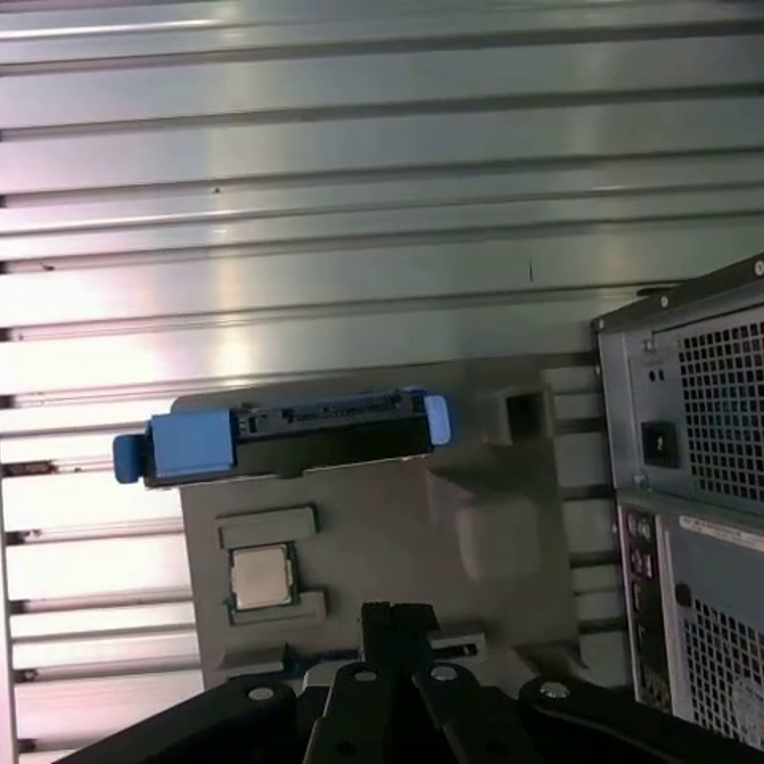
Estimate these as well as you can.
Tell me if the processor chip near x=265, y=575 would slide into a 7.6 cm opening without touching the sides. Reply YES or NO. YES
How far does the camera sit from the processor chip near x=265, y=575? Roughly 35.2 cm
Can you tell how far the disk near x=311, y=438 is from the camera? Roughly 21.8 cm
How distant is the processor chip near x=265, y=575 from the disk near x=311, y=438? Roughly 16.4 cm
